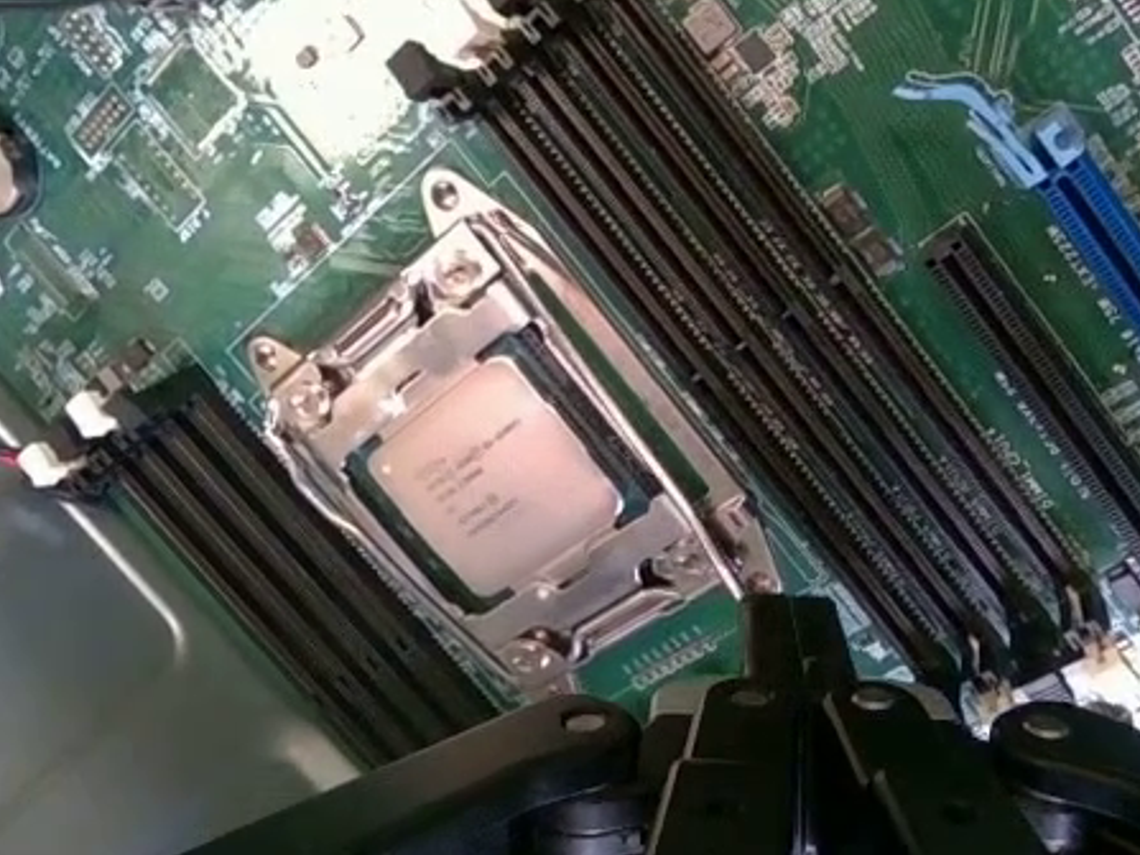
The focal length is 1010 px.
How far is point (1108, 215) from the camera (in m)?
0.148
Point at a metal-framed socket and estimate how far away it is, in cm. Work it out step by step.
Position in the image: (508, 468)
Edges: (369, 302), (644, 624)
Size in pixels = √((644 − 369)² + (624 − 302)²) = 423 px
Real size ≈ 8.2 cm
Distance from the camera = focal length × real size / size in pixels = 1010 × 8.2 / 423 = 19.6 cm
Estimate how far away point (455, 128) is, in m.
0.179
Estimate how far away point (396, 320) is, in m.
0.189
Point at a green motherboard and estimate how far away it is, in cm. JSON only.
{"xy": [1113, 202], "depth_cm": 14.8}
